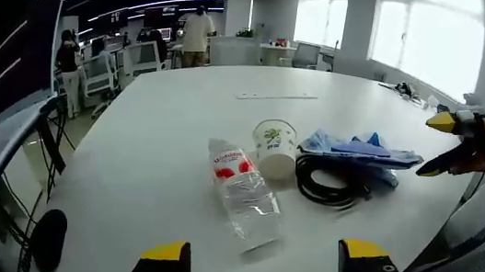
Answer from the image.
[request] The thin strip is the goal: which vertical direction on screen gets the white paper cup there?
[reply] up
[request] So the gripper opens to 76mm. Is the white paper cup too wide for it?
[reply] No.
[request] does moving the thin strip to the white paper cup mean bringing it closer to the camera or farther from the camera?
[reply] closer
